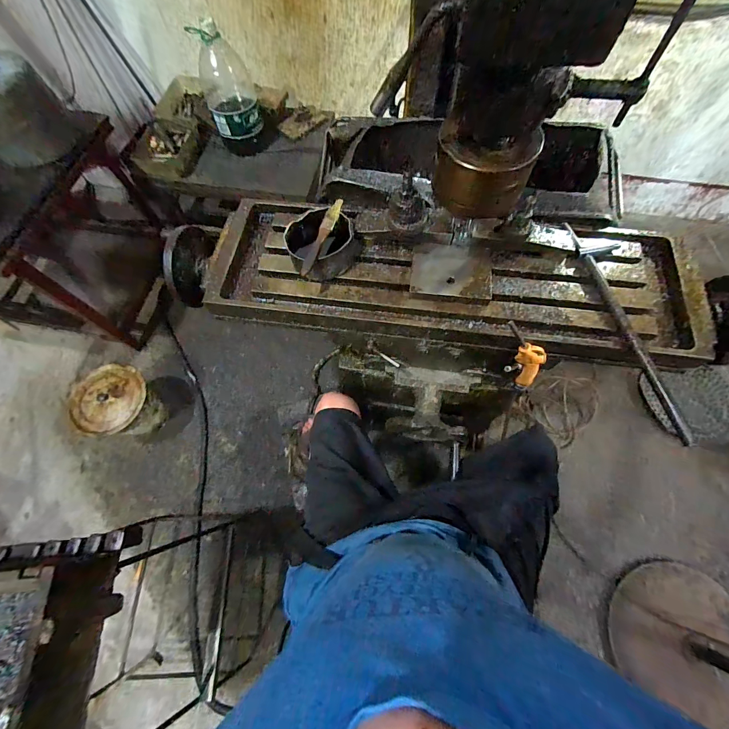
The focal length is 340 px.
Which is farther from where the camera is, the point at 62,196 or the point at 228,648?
the point at 62,196

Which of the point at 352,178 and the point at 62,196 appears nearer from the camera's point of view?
the point at 352,178

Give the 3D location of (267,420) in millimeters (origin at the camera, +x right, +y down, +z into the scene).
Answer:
(-391, 225, 1363)

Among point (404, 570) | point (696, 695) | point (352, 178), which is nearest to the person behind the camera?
point (404, 570)

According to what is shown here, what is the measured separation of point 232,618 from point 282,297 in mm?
1102

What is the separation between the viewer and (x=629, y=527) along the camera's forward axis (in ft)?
4.026

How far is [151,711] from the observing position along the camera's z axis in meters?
1.045

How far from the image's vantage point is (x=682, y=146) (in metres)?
1.414

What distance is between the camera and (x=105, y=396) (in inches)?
45.65

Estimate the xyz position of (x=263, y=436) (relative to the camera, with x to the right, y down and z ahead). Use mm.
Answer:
(-401, 287, 1342)

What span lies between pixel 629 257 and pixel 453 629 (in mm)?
622

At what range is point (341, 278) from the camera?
575 millimetres

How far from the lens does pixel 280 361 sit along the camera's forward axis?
1507 mm

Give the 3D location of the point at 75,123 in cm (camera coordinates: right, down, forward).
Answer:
(-96.0, -80.0, 112.4)

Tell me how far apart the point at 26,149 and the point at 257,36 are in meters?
0.945

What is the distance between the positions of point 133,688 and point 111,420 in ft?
2.752

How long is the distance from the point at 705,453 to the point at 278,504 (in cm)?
163.9

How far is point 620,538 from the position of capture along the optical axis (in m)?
1.213

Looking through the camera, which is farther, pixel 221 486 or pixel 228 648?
pixel 221 486

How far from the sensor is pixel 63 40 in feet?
4.442

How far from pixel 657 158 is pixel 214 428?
2203 millimetres

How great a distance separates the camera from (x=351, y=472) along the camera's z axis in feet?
2.065

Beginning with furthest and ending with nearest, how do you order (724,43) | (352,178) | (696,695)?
(724,43)
(696,695)
(352,178)
